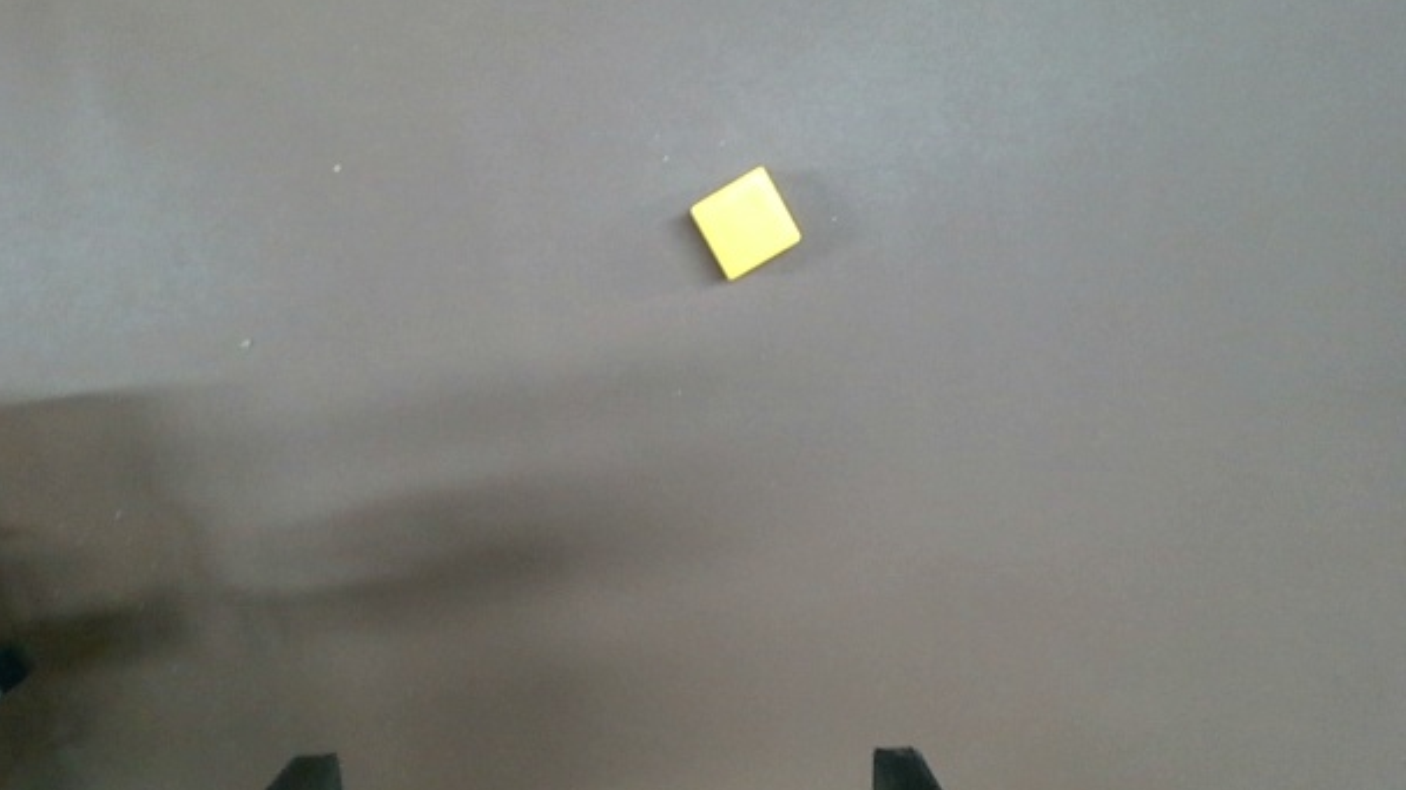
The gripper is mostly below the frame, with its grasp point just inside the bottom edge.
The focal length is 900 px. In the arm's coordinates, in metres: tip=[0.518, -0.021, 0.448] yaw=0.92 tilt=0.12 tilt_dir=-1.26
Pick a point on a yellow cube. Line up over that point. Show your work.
Yellow cube: at (747, 226)
Going straight down, the gripper lands at: (690, 385)
Error right in the picture ≈ 0.037 m
Error up in the picture ≈ 0.103 m
Picture right, in the arm's axes = (cos(yaw), sin(yaw)) = (cos(0.92), sin(0.92)) = (0.606, 0.796)
Picture up, in the arm's axes = (-sin(yaw), cos(yaw)) = (-0.796, 0.606)
Move = error right * picture right + error up * picture up = 0.037 * (0.606, 0.796) + 0.103 * (-0.796, 0.606) = (-0.060, 0.092) m
Target = tip + move = (0.518, -0.021) + (-0.060, 0.092) = (0.458, 0.071) m
Length of the move = sqrt((-0.060)^2 + 0.092^2) = 0.110 m
Already lined up (within 0.02 m)? 0.110 >= 0.02, so no
